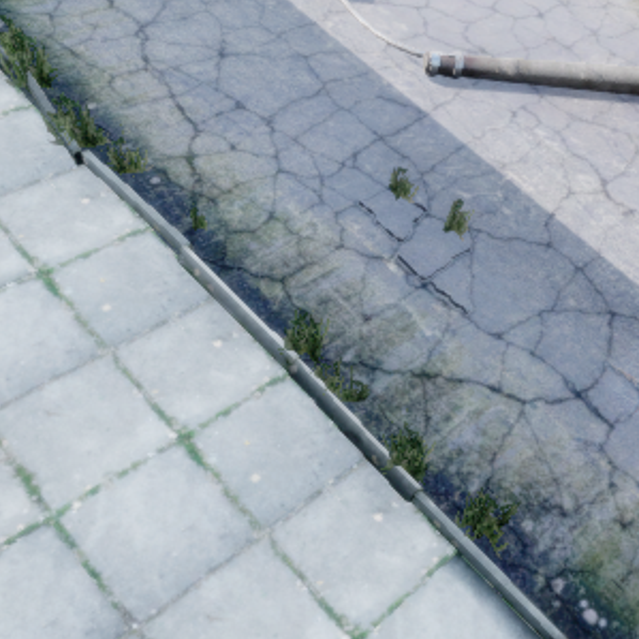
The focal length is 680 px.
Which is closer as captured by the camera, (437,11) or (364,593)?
(364,593)

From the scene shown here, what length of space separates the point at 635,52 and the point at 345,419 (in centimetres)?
734

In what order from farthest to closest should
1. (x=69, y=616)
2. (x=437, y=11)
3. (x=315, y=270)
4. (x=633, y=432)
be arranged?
(x=437, y=11) > (x=315, y=270) > (x=633, y=432) > (x=69, y=616)

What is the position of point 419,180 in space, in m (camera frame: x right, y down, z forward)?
(1.10, -1.41, 7.33)

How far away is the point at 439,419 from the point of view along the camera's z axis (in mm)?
5507

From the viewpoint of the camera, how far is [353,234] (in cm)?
682

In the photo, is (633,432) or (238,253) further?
(238,253)

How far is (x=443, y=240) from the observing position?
6790mm

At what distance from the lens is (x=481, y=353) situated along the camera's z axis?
5.97m

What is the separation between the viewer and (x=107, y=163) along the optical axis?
6.99 metres

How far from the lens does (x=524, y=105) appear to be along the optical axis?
8.39 m

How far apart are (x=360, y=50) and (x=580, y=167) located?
3.03 meters

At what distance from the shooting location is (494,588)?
15.1 feet

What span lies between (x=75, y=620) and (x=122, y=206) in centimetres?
379

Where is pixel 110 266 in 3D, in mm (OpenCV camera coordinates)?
(-1725, -400, 6378)

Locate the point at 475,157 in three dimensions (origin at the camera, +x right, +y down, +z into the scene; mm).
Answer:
(1771, -1759, 7702)

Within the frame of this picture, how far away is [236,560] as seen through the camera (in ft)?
15.5

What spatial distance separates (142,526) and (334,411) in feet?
5.29

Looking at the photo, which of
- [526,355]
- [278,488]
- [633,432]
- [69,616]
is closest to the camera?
[69,616]

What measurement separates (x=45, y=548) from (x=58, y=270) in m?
2.50

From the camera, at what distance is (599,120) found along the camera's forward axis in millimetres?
8334

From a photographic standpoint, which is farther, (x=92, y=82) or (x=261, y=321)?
(x=92, y=82)

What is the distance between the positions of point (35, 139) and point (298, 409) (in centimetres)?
385
